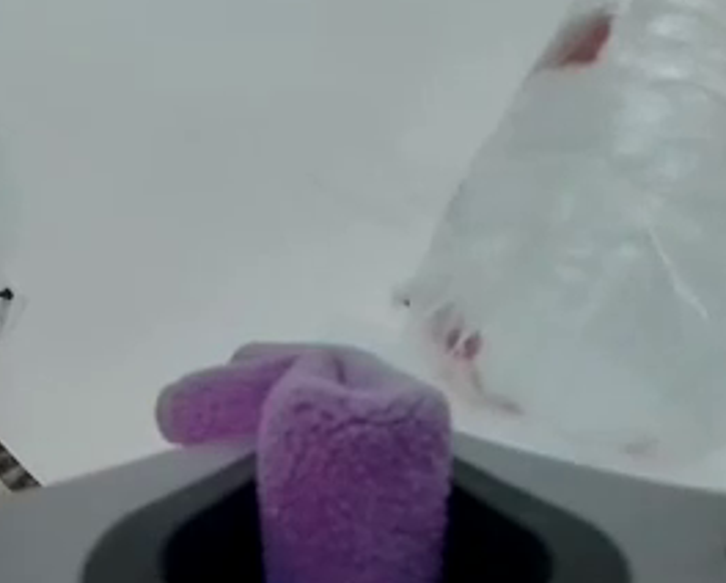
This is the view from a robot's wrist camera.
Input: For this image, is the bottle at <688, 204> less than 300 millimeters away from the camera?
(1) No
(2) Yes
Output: 2
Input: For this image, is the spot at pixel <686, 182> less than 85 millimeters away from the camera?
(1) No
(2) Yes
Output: 1
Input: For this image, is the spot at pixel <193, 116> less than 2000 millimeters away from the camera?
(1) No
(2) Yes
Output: 2
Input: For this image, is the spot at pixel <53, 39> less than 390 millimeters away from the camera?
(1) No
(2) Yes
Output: 1
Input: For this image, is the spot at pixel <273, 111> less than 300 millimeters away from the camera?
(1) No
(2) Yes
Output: 1
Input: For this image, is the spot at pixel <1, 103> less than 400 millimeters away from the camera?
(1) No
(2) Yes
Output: 1
